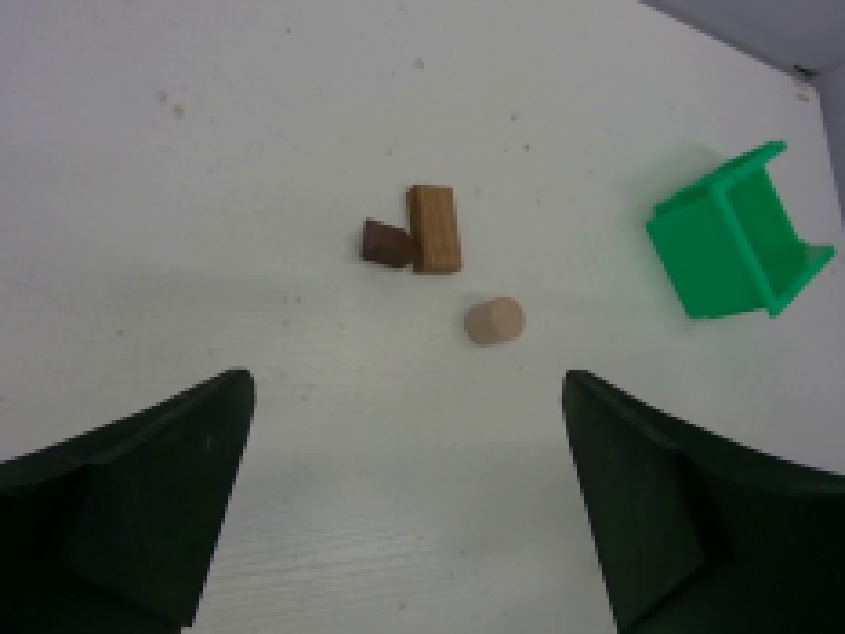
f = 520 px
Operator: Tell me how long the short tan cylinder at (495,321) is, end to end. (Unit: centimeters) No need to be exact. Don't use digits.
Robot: four centimetres
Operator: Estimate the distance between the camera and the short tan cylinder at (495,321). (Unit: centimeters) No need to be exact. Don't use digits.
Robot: thirty-four centimetres
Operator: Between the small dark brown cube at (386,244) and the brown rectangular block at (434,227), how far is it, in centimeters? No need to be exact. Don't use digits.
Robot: four centimetres
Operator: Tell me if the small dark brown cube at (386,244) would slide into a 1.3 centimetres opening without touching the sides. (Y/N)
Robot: N
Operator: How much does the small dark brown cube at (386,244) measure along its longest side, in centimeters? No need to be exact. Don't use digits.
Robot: four centimetres
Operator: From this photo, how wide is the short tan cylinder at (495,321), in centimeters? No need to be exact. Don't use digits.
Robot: three centimetres
